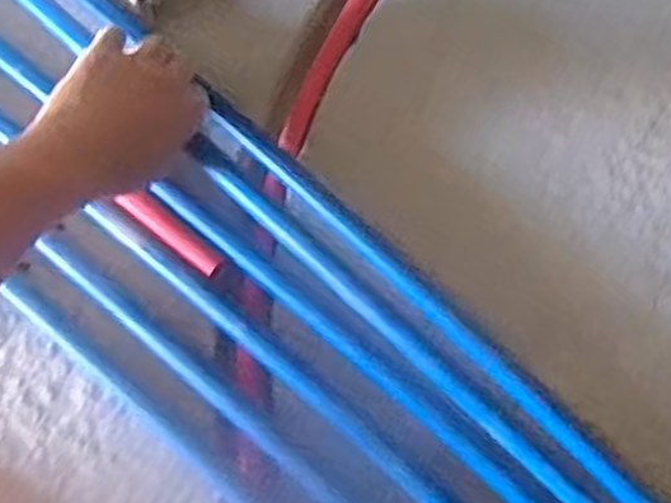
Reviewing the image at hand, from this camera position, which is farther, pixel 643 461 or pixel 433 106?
pixel 433 106

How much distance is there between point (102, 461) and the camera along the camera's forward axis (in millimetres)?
640

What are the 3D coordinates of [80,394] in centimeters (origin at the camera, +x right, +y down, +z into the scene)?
(-18.0, 10.1, 65.6)

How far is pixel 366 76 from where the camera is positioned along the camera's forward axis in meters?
0.689

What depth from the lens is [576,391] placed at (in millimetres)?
599

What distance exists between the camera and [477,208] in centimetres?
64.8

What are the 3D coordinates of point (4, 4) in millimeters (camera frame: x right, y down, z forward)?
(-272, -208, 738)

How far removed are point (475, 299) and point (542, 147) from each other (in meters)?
0.130

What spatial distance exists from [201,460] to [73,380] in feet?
0.378

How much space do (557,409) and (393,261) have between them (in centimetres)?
15.8

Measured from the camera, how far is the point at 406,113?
67.7 cm

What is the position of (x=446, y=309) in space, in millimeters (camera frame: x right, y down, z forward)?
(82, 42, 614)

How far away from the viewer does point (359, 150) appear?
67.2 cm

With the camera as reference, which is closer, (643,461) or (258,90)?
(643,461)

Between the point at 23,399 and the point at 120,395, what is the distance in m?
0.069

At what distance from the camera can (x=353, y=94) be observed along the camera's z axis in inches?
27.02

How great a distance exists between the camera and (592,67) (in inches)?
25.46

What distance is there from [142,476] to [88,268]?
0.513 ft

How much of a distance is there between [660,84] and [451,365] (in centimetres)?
27.8

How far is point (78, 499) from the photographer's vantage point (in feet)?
2.079
